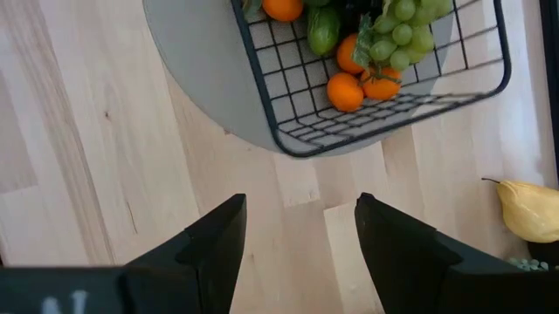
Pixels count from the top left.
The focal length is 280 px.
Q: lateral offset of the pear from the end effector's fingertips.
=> 320 millimetres to the right
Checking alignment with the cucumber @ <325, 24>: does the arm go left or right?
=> Right
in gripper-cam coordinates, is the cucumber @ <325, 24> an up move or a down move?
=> Up
